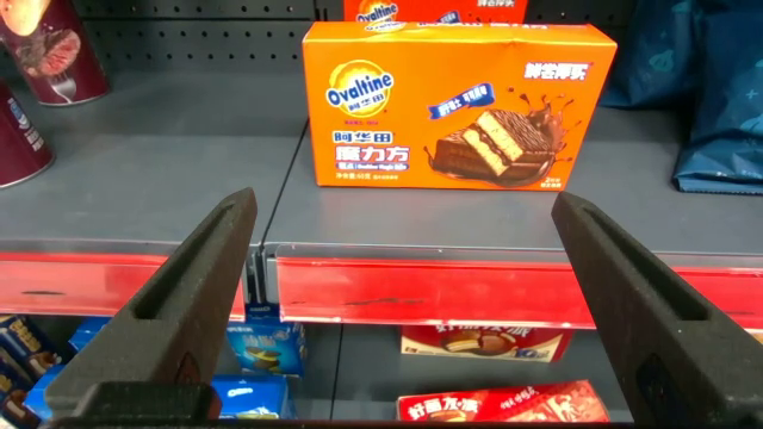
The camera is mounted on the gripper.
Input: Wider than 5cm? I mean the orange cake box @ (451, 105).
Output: yes
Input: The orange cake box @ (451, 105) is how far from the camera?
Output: approximately 0.239m
